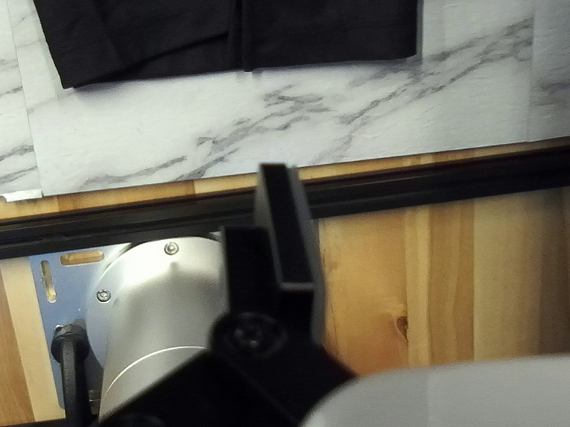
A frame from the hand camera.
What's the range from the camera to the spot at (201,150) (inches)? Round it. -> 19 in
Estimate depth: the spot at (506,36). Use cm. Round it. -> 49 cm
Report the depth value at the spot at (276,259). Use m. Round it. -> 0.12 m
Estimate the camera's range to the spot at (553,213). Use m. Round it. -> 0.55 m
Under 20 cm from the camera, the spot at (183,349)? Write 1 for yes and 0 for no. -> 0
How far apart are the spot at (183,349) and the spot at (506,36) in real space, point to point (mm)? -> 270 mm
